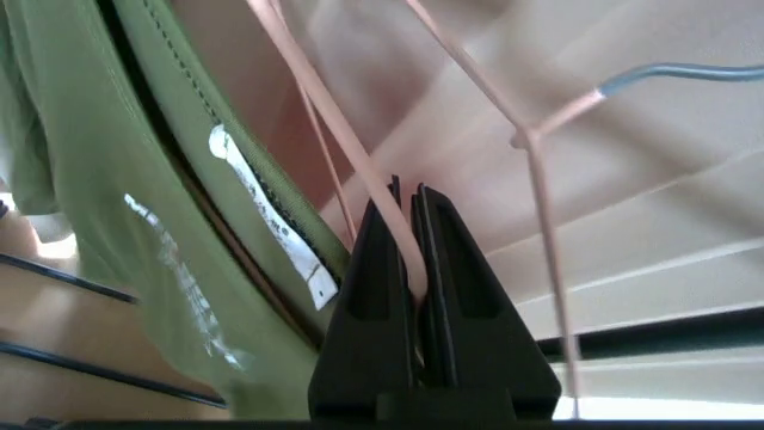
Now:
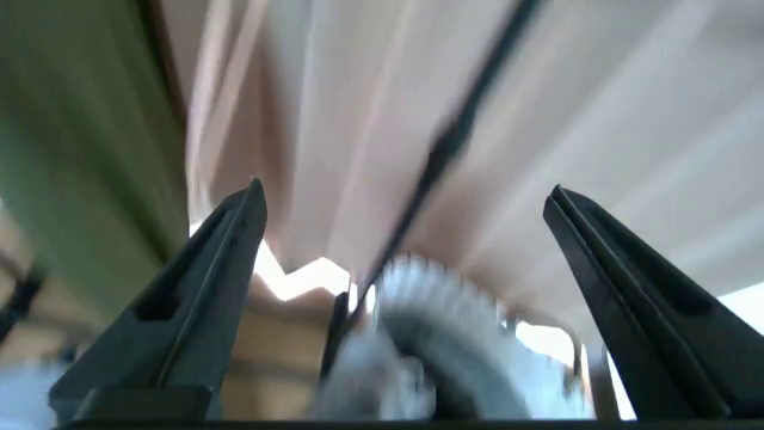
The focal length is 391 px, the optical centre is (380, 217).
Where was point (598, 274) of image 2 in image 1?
on the gripper
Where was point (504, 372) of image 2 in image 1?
out of view
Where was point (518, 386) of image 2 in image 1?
out of view
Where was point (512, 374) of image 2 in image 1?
out of view
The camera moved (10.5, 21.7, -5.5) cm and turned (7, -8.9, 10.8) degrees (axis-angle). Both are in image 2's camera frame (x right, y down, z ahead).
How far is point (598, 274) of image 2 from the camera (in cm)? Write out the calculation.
Match in image 1: it moves with the camera, so can't triangulate
Depth ≈ 14.2 cm
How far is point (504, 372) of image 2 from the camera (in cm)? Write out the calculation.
Match in image 1: out of view, so can't triangulate
Depth ≈ 83.3 cm
